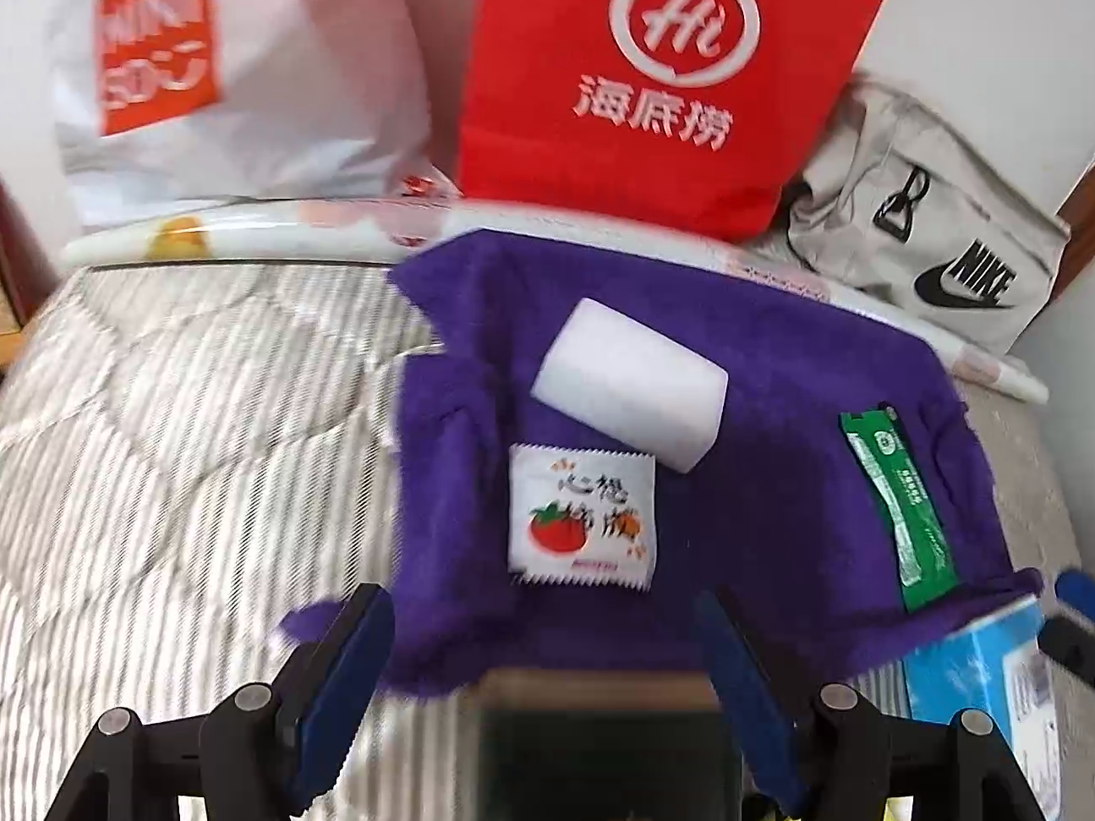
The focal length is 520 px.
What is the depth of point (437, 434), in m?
0.188
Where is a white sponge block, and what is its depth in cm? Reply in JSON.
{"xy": [631, 396], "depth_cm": 21.8}
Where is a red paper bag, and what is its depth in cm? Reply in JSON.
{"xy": [665, 49], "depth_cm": 22.0}
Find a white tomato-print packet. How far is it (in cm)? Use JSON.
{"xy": [580, 518], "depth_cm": 20.8}
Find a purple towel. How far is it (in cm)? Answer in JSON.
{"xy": [766, 413], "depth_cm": 27.2}
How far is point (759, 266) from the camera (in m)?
0.291
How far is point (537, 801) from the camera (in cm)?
11.2
